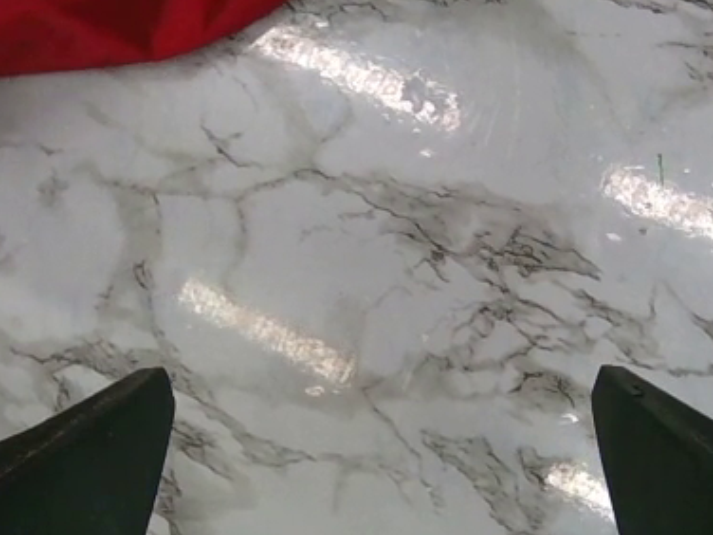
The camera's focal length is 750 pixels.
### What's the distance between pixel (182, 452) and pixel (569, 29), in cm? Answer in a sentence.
Measured in 3D, the distance from pixel (182, 452) to pixel (569, 29) is 25.1 cm.

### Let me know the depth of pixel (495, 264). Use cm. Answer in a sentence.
The camera sees pixel (495, 264) at a depth of 30.7 cm.

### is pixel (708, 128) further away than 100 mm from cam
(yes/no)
Yes

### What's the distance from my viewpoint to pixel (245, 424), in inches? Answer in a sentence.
In camera coordinates, pixel (245, 424) has a depth of 13.4 in.

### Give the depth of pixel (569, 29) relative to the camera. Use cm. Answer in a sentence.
Seen from the camera, pixel (569, 29) lies at a depth of 29.6 cm.

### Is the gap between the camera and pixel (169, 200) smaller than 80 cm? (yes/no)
Yes

